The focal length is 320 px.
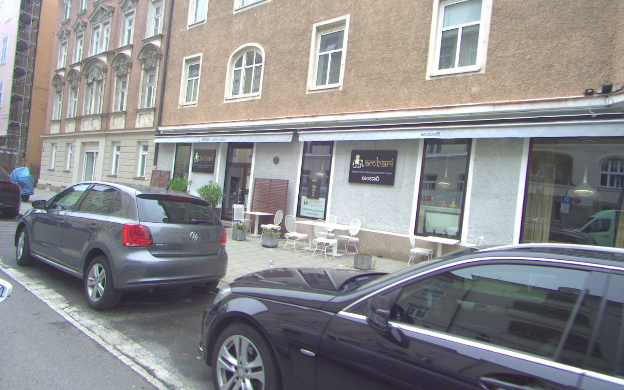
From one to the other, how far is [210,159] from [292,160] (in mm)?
4255

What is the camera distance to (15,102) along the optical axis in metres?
25.8

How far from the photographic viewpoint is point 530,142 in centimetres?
697

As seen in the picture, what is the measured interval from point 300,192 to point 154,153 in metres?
8.95

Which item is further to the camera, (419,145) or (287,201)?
(287,201)

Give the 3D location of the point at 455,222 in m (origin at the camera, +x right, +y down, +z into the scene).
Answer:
(3.57, 0.46, 8.07)

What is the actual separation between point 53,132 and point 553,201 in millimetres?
28445

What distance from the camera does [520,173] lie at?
704cm

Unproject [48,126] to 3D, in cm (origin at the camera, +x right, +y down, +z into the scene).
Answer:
(-1925, -536, 2327)

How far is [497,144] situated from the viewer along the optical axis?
7306mm

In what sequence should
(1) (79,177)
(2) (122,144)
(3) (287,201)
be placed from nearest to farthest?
(3) (287,201) < (2) (122,144) < (1) (79,177)

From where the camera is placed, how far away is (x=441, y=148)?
33.6 feet

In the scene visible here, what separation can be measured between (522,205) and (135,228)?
7.40m

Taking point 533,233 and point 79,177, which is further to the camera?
point 79,177

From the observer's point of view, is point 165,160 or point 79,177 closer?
point 165,160

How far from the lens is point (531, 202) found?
7250mm

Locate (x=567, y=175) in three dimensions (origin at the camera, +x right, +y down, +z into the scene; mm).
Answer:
(8692, -927, 10946)

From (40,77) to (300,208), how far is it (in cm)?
2795

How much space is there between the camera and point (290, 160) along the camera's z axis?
34.8ft

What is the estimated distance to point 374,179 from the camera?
350 inches

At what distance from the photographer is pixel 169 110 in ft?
48.3

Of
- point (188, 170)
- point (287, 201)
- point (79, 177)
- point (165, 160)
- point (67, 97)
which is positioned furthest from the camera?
point (67, 97)

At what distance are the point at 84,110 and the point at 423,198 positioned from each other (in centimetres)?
2096
